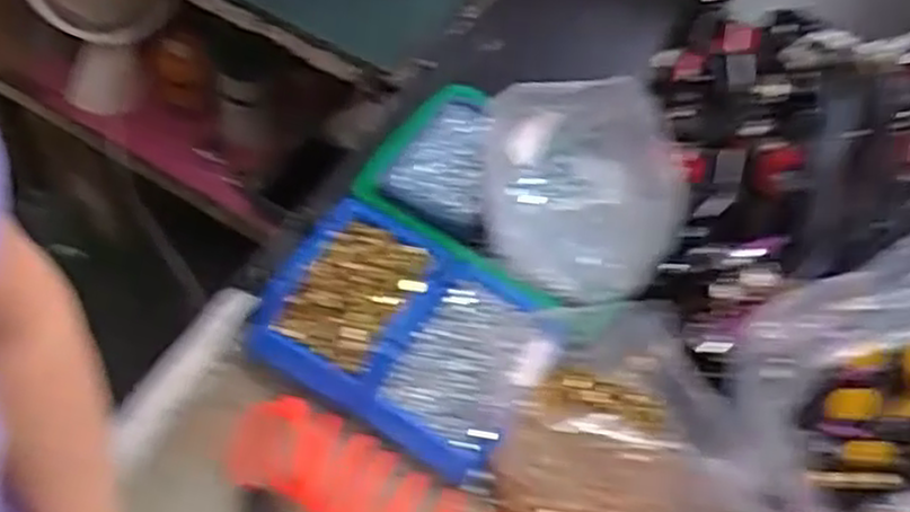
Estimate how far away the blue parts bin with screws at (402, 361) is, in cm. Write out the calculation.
Endpoints: (258, 307), (497, 439)
Actual size ≈ 22.4 cm
Apparent size = √((497 - 258)² + (439 - 307)²) = 273 px
Focal length ≈ 850 px
Depth = focal length · actual size / apparent size = 850 · 22.4 / 273 = 69.7 cm
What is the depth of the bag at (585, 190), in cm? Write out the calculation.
Endpoints: (585, 81), (585, 305)
Actual size ≈ 18.5 cm
Apparent size = 305 - 81 = 224 px
Depth = focal length · actual size / apparent size = 850 · 18.5 / 224 = 70.2 cm
